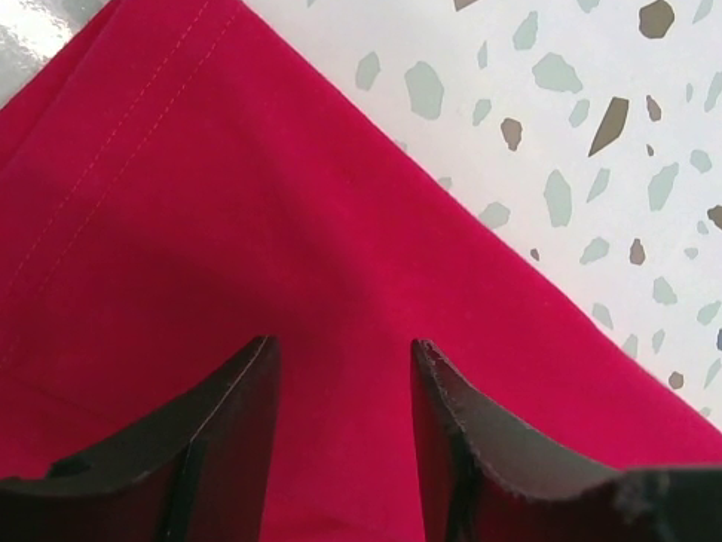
**Does the red cloth at column 179, row 195 lie left or right of the jaws?**
left

**What's the camera depth reading for the red cloth at column 179, row 195 (cm)? Round it.**
15

